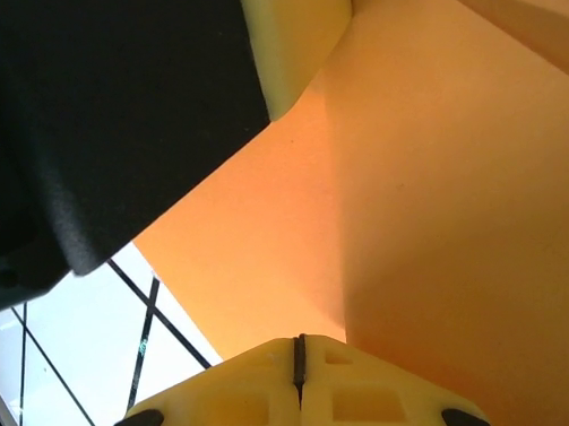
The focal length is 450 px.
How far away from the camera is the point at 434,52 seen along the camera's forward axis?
0.082 meters

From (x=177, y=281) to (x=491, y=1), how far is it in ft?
0.391

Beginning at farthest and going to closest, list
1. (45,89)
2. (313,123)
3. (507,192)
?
1. (313,123)
2. (507,192)
3. (45,89)

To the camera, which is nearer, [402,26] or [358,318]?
[402,26]

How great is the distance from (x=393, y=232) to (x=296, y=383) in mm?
39

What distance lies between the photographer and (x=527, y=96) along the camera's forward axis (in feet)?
0.241

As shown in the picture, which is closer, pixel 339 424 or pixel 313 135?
pixel 339 424

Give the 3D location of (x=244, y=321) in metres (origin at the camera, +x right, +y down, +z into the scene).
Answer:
(-0.012, 0.032, 0.132)

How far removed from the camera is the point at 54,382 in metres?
0.250

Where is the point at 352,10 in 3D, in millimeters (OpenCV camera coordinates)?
(14, -42, 90)

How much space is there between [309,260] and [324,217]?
13 millimetres

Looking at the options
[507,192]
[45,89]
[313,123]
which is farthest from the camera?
[313,123]

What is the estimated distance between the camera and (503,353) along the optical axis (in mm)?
86

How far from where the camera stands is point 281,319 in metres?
0.123

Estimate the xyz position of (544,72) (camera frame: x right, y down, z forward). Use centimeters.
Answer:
(4.3, -2.3, 7.1)

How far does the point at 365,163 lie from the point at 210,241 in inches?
2.30

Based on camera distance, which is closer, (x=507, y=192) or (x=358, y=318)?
(x=507, y=192)

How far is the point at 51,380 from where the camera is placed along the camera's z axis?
0.252 m

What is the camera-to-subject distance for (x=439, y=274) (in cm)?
9.1

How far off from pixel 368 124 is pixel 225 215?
52 millimetres

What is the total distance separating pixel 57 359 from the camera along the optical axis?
0.240 m

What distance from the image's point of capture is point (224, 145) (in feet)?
0.210
